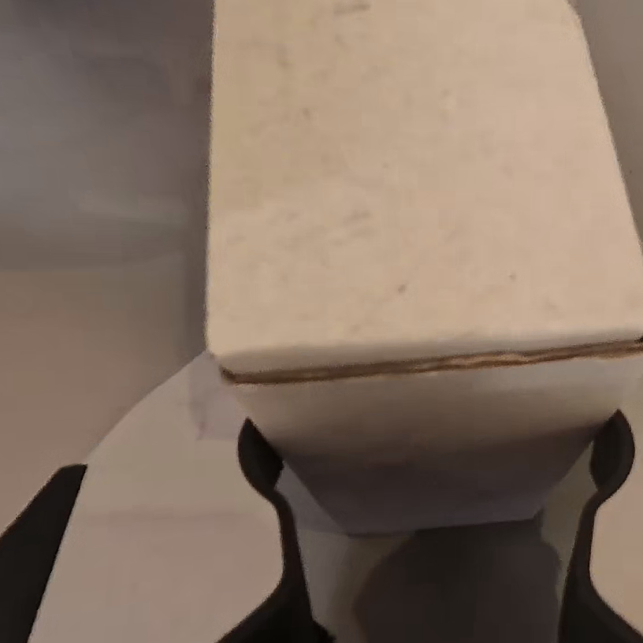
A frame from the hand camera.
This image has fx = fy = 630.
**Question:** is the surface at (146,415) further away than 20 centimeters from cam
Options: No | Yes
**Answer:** No

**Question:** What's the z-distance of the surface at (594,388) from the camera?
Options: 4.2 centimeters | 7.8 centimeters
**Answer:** 7.8 centimeters

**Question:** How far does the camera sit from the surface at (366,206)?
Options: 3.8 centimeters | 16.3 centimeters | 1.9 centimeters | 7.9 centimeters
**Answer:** 7.9 centimeters

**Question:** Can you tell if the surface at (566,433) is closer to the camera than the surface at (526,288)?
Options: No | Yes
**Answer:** No

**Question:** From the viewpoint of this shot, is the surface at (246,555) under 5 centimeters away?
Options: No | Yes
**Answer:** No

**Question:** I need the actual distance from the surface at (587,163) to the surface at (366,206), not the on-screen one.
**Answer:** 2.9 centimeters.

